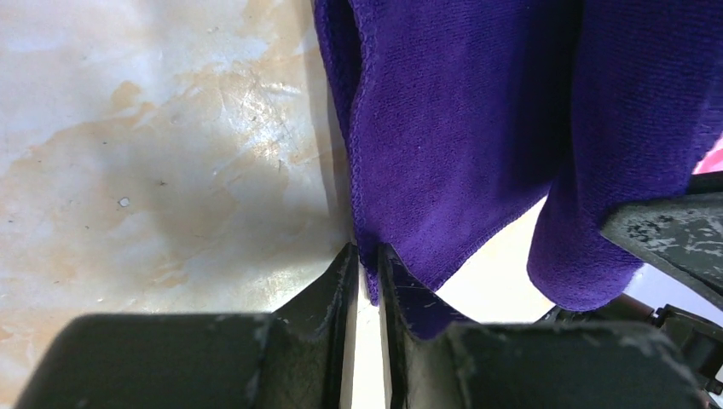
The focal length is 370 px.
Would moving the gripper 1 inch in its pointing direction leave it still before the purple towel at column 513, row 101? yes
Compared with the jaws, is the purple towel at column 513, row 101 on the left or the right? right
